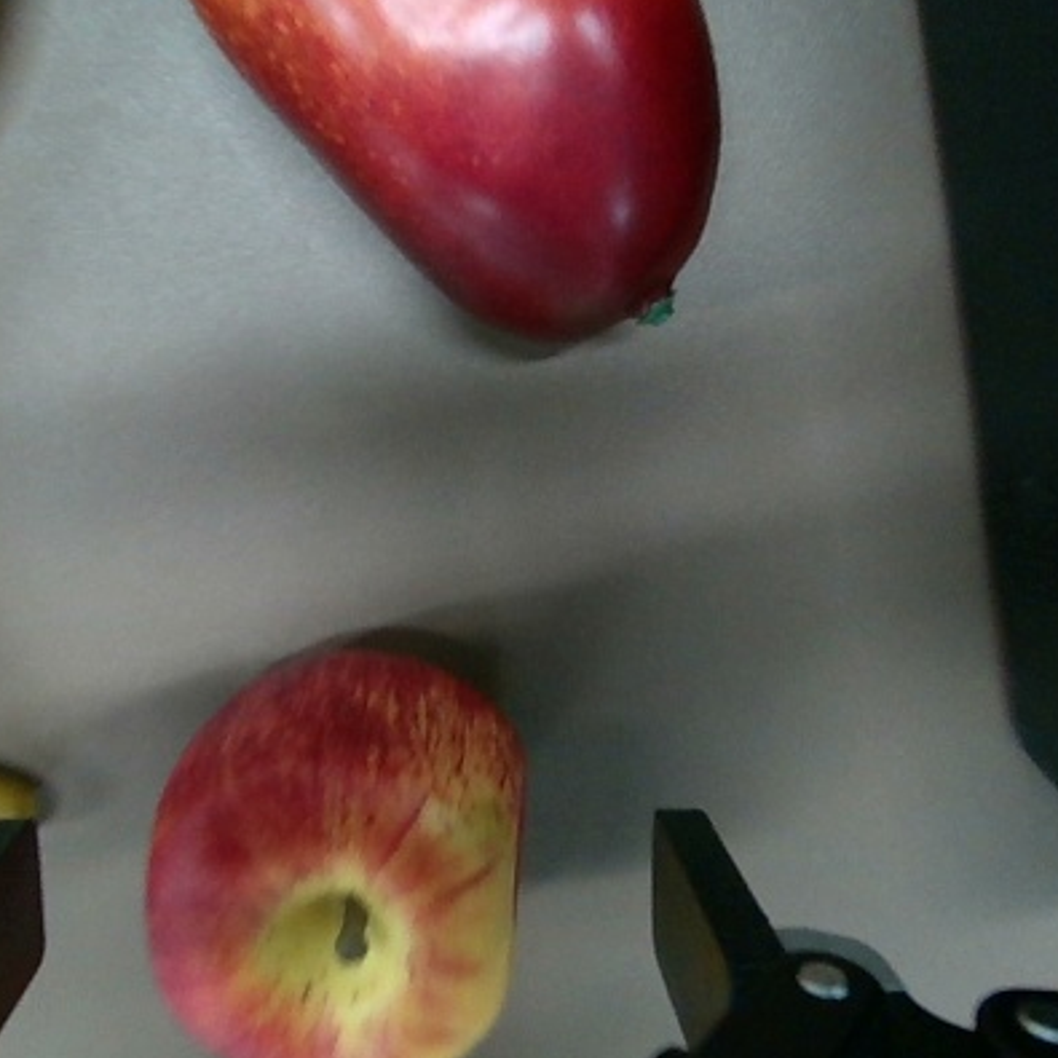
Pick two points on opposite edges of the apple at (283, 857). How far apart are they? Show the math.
Real size ≈ 5.9 cm
Endpoints: (151, 849), (515, 873)
Apparent size = √((515 − 151)² + (873 − 849)²) = 365 px
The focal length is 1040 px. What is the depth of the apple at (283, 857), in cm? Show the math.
Distance = focal length × real size / apparent size = 1040 × 5.9 / 365 = 16.8 cm
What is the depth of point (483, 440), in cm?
21.0
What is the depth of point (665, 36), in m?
0.15
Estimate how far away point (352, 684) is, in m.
0.19
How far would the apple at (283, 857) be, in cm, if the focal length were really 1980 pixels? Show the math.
Distance = focal length × real size / apparent size = 1980 × 5.9 / 365 = 32.0 cm
